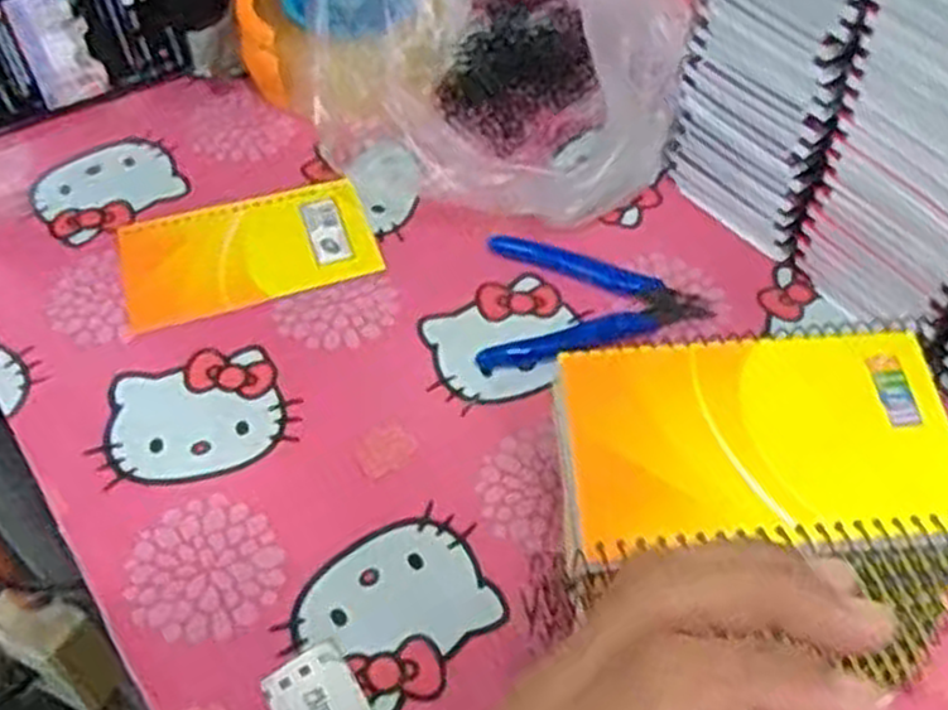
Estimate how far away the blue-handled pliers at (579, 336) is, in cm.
52.8
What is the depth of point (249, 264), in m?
0.537
